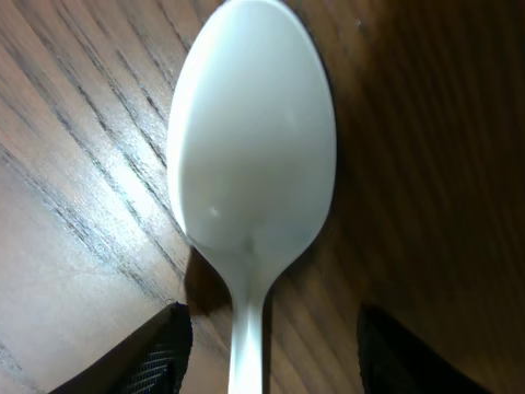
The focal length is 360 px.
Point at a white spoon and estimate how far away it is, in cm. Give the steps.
Position in the image: (251, 135)
Endpoints: (171, 197), (330, 197)
Apparent size = 330 - 171 = 159 px
Physical size ≈ 3.7 cm
Depth = focal length × physical size / apparent size = 360 × 3.7 / 159 = 8.4 cm
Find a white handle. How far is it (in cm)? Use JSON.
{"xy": [246, 348], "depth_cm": 10.4}
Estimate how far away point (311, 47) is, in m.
0.071
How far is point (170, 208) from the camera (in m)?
0.087
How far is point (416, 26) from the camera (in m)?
0.070
